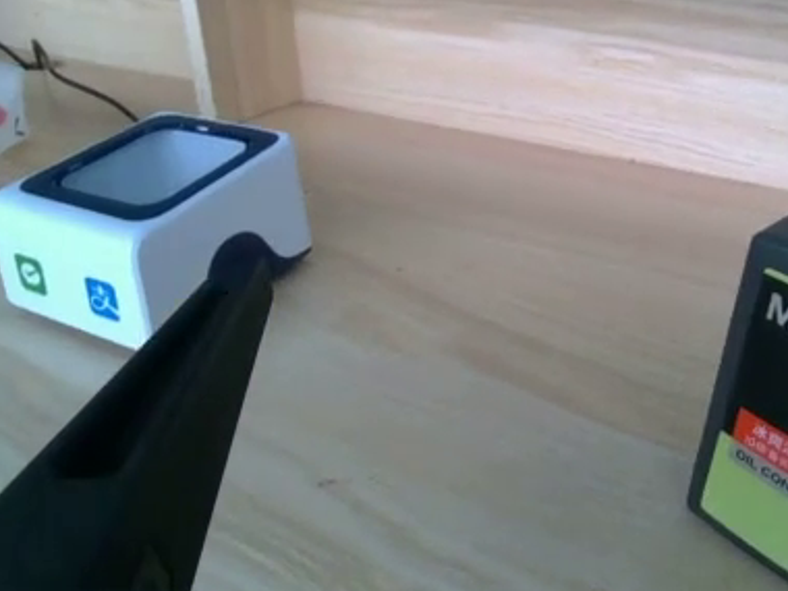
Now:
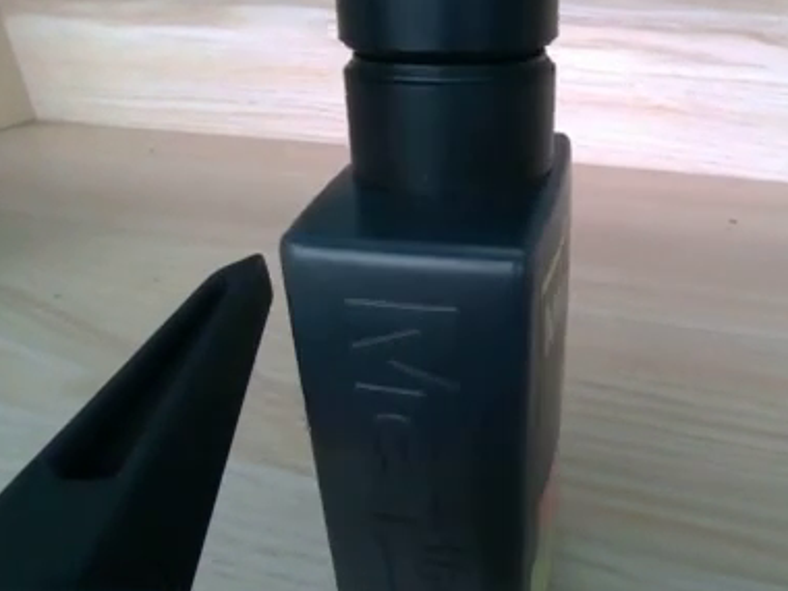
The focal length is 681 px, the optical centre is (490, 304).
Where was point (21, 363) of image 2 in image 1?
[395, 323]
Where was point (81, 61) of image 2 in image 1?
[354, 55]
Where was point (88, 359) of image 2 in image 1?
[444, 326]
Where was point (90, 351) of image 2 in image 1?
[444, 319]
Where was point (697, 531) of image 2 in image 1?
out of view
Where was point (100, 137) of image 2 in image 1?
[363, 123]
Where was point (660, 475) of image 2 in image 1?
out of view
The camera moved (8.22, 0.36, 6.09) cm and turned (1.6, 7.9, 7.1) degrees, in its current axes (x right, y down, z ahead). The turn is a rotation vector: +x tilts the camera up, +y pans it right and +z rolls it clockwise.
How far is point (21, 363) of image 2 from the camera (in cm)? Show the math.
Match in image 1: (395, 323)
Lens distortion: small
Corrected for the turn = (395, 323) rotated by (-1.6, -7.9, -7.1) degrees = (301, 361)
Parallax in x = 301 − 21 = 280 px
Pixels from centre = 301 − 490 = -189 px
Depth = (focal length × move right − pixels from centre × move ahead) ÷ parallax = (681 × 8.22 − (-189) × 6.09) ÷ 280 = (5597.82 − (-1151.01)) ÷ 280 = 6748.83 ÷ 280 = 24.1 cm
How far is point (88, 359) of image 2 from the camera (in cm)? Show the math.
Match in image 1: (444, 326)
Lens distortion: small
Corrected for the turn = (444, 326) rotated by (-1.6, -7.9, -7.1) degrees = (353, 357)
Parallax in x = 353 − 88 = 265 px
Pixels from centre = 353 − 490 = -137 px
Depth = (focal length × move right − pixels from centre × move ahead) ÷ parallax = (681 × 8.22 − (-137) × 6.09) ÷ 265 = (5597.82 − (-834.33)) ÷ 265 = 6432.15 ÷ 265 = 24.3 cm
